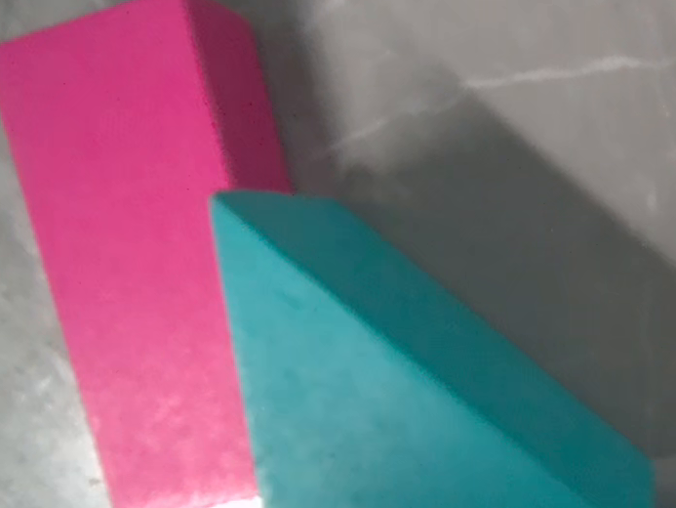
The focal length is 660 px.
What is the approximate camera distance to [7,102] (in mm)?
96

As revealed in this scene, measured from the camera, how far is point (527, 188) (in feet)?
0.291

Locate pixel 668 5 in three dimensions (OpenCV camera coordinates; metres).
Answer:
(0.043, -0.031, 0.081)

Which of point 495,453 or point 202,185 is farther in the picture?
point 202,185

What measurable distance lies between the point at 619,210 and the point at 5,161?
0.296 feet

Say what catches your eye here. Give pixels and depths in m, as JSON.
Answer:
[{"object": "magenta block", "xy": [139, 250], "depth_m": 0.090}]

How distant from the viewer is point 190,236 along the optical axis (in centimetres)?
8.8

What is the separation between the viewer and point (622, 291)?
0.084 metres

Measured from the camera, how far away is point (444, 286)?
93 mm

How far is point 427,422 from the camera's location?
6.7 cm

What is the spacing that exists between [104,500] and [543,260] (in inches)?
2.99

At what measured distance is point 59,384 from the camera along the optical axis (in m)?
0.116

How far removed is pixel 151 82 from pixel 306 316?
3.5cm

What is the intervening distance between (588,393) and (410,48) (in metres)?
0.051

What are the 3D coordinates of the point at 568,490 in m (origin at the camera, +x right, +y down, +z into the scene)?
(0.023, 0.022, 0.062)

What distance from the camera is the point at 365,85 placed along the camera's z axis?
0.319ft
